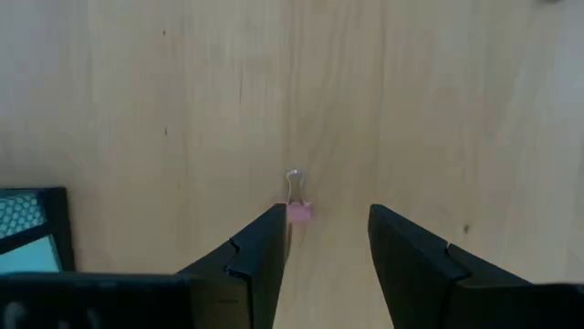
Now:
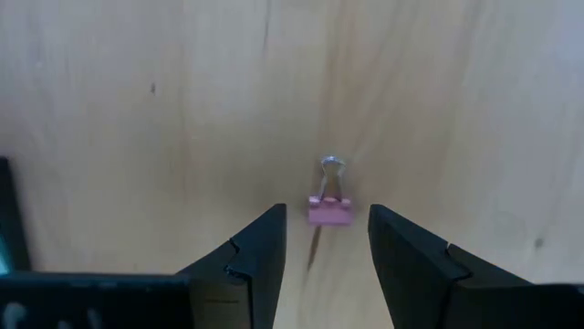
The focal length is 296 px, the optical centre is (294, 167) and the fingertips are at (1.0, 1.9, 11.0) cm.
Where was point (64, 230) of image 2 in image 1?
[100, 234]
